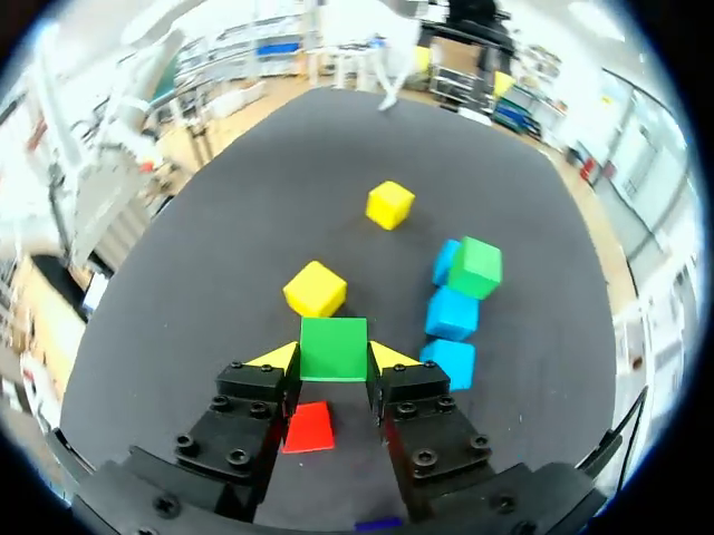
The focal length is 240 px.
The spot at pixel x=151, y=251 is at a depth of 8.0 inches.
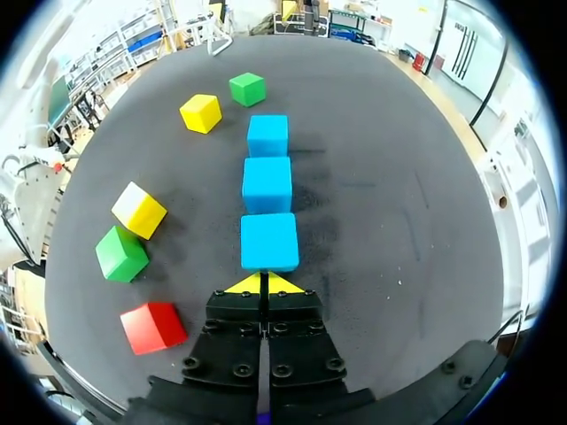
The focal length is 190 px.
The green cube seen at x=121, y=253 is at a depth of 3.7 inches.
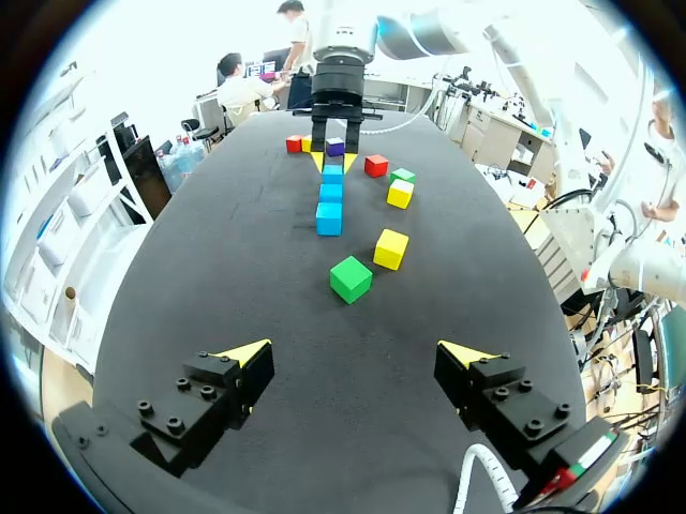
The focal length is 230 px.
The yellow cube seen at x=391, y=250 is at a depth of 9.5 inches.
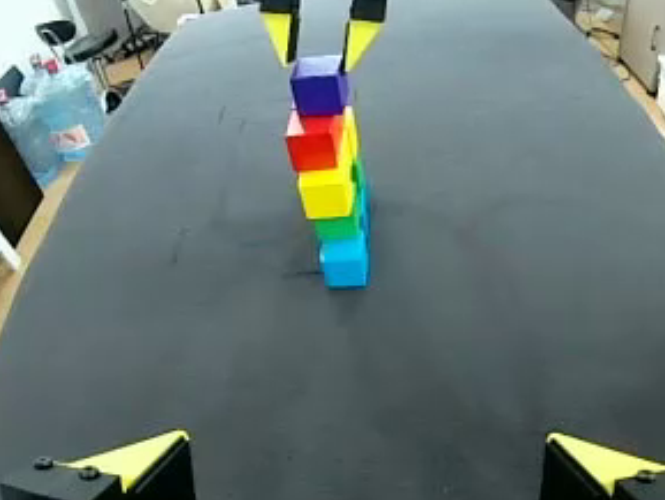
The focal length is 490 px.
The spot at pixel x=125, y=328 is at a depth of 14.7 inches.
